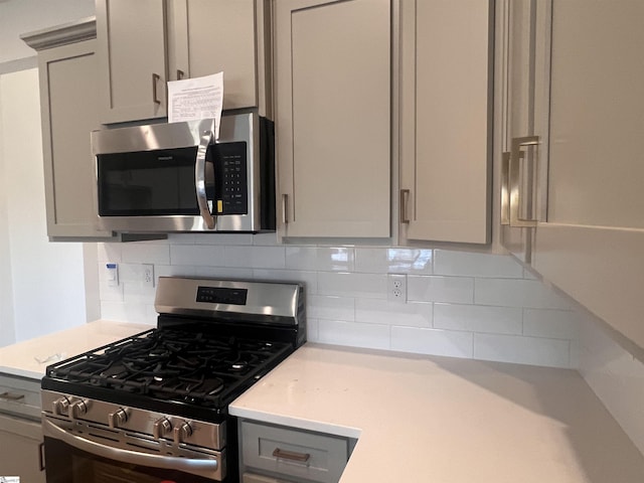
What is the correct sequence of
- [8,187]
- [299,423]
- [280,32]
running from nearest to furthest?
[299,423], [280,32], [8,187]

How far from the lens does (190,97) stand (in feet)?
4.63

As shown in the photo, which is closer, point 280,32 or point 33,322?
point 280,32

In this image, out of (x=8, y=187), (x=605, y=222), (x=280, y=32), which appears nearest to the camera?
(x=605, y=222)

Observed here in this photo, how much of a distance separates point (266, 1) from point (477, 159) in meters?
0.93

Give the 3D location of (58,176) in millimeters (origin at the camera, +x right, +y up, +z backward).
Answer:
(-1223, 302, -1789)

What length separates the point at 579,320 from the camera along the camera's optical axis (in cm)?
135

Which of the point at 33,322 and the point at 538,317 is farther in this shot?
the point at 33,322

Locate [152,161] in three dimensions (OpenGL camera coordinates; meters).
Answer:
(-0.64, 0.30, -1.46)

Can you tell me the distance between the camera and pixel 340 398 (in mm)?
1190

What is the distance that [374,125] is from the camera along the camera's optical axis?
128cm

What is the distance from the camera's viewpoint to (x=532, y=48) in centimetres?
68

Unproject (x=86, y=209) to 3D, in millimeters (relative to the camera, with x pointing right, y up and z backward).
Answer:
(-1074, 144, -1751)

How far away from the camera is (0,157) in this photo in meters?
3.15

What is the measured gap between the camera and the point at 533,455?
2.99 feet

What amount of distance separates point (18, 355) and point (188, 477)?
1061 millimetres

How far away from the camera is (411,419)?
107 centimetres

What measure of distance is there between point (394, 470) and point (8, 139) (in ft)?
12.7

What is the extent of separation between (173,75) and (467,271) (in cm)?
136

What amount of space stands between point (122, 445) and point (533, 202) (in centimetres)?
137

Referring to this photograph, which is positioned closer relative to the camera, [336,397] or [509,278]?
[336,397]

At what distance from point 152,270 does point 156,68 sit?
1001mm

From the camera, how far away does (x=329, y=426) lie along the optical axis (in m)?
1.05
